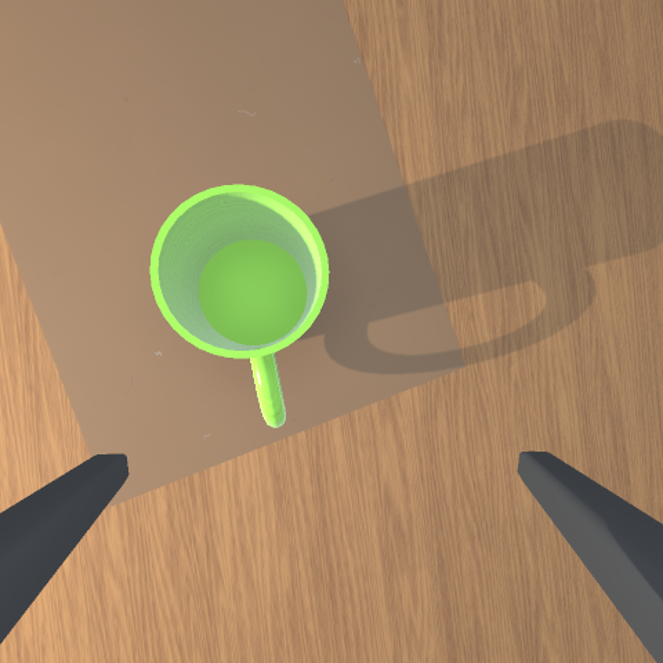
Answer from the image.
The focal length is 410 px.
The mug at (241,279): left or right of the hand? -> left
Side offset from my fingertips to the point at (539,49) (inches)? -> 5.8 in to the right
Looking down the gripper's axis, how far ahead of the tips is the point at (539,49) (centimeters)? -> 21.9 cm
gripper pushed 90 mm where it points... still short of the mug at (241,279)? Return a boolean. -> true
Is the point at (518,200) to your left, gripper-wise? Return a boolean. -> false
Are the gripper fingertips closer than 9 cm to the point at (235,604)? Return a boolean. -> false
